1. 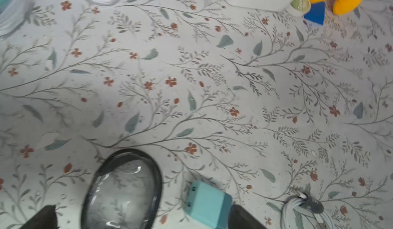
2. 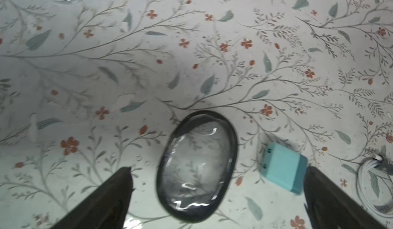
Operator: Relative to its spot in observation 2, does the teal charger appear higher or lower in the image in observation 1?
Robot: Lower.
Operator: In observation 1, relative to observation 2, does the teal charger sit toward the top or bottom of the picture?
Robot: Bottom.
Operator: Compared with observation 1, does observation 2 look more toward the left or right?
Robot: Left.
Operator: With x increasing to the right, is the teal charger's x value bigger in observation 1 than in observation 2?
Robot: No.
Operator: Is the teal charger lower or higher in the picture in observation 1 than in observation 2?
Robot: Lower.
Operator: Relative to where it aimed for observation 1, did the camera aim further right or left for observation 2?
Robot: Left.
